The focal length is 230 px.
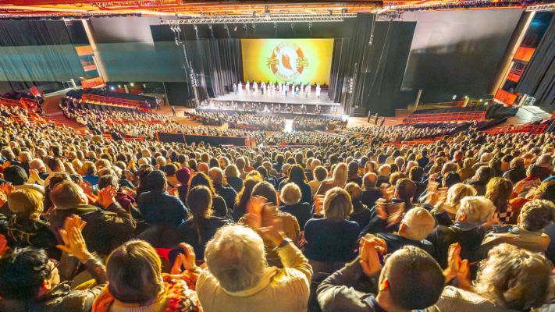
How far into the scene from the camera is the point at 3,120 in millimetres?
10047

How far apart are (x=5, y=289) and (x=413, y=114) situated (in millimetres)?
20029

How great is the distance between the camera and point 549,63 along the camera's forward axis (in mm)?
11805

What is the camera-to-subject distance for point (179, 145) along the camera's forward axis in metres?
9.48

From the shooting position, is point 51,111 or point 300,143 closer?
point 300,143

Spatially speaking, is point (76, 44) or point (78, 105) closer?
point (78, 105)

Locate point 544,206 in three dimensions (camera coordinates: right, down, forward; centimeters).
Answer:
(184, 35, 157)

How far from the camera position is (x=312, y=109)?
18812mm

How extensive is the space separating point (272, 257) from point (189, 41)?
2231 centimetres

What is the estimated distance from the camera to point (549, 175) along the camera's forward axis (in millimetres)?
2979

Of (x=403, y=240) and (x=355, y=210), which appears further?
(x=355, y=210)

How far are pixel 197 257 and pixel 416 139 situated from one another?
10.6 m

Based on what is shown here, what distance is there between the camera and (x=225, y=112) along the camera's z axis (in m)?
18.8

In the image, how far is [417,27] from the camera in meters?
15.6

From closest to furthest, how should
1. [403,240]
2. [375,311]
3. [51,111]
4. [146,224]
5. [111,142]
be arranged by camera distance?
[375,311]
[403,240]
[146,224]
[111,142]
[51,111]

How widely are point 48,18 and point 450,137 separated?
2720 centimetres

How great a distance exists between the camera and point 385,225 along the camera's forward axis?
2.00 metres

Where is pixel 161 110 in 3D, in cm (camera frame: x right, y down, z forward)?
(-1102, -433, 2152)

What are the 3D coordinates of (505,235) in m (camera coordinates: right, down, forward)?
(1.65, 0.58, 1.64)

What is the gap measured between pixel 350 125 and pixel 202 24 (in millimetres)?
13410

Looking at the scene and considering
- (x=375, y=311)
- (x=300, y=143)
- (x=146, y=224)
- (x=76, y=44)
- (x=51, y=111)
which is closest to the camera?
(x=375, y=311)

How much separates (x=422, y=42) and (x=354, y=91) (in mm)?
5388

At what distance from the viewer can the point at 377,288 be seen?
1.33 metres
